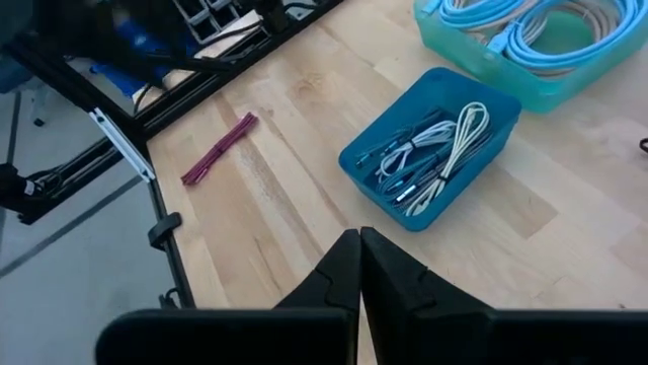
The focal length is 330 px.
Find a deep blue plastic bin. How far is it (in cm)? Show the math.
Pixel: (443, 89)
Opposite edges: (373, 200), (485, 86)
Size in pixels = √((485 - 373)² + (200 - 86)²) = 160 px
Real size ≈ 19.2 cm
Depth = focal length × real size / size in pixels = 330 × 19.2 / 160 = 39.6 cm
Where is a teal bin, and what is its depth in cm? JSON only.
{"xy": [541, 92], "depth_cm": 37.8}
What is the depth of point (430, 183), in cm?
39.8
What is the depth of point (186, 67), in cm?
62.0
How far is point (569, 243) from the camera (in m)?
0.34
